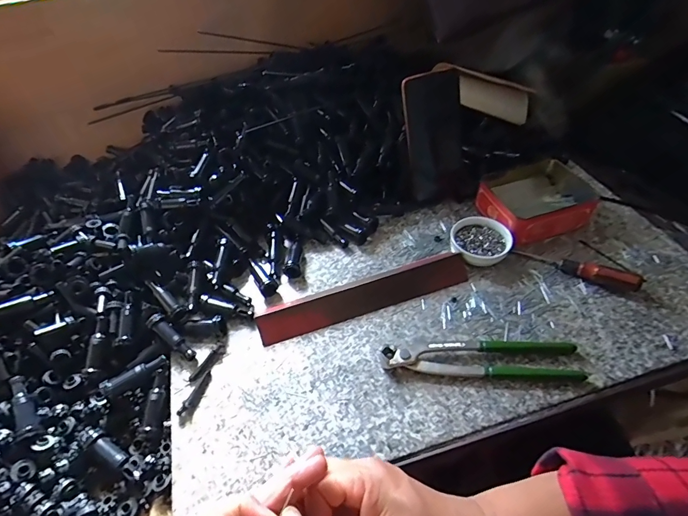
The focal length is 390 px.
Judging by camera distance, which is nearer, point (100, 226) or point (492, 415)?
point (492, 415)

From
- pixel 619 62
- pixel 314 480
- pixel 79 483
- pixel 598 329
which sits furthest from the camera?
pixel 619 62

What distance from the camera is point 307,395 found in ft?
1.317

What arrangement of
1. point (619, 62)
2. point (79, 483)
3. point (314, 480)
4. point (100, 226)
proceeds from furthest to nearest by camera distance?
1. point (619, 62)
2. point (100, 226)
3. point (79, 483)
4. point (314, 480)

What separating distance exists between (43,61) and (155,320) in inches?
18.41

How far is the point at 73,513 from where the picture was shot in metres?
0.342

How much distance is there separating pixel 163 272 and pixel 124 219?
9.4 cm

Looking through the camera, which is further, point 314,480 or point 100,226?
point 100,226

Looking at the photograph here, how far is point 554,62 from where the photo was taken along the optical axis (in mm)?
725

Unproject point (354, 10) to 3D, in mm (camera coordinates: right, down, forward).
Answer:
(17, -425, 668)

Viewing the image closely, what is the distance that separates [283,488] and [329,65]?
598 millimetres

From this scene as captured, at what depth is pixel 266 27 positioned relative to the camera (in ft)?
2.156

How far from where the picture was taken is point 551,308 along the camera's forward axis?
0.460 m

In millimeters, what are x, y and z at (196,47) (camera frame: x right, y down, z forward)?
(-240, -340, 617)

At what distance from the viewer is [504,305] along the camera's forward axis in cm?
46.6

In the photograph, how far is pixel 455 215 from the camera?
0.572 meters

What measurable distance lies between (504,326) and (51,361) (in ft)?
1.657

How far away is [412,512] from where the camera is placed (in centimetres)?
23.5

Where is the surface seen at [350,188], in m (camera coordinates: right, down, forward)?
(0.007, -0.099, 0.554)

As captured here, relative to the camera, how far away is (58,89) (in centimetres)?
60.0

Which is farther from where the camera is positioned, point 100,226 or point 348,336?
point 100,226

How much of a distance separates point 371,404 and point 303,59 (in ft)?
1.730

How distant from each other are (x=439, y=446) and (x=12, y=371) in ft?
1.449
